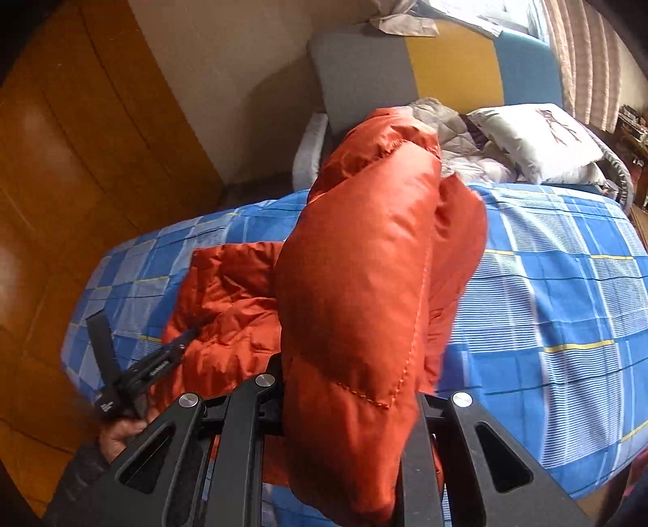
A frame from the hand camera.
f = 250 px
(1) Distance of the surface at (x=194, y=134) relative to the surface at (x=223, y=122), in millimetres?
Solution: about 224 millimetres
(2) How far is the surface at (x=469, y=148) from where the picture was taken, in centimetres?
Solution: about 66.5 centimetres
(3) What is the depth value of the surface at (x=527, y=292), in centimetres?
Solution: about 25.4 centimetres
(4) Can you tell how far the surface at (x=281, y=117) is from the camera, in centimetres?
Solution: about 119.3 centimetres
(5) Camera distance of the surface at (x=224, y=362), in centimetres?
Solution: about 25.1 centimetres
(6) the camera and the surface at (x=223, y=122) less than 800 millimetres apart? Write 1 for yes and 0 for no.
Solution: 0
